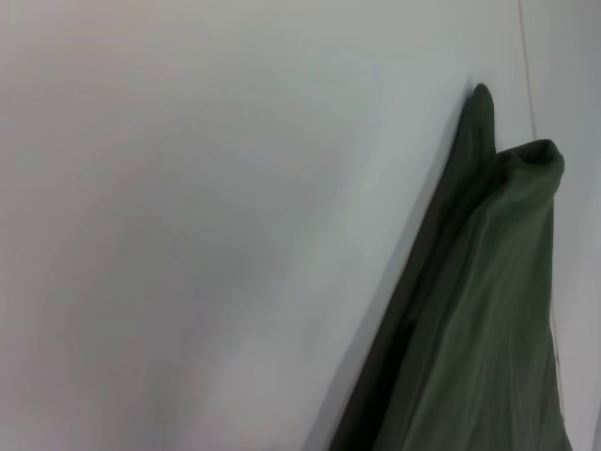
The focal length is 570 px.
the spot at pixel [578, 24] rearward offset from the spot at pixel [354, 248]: 355 mm
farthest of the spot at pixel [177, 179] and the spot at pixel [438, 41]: the spot at pixel [438, 41]
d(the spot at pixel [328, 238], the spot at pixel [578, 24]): 499 mm
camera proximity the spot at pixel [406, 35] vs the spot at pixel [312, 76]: the spot at pixel [312, 76]
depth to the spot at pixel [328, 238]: 189 mm
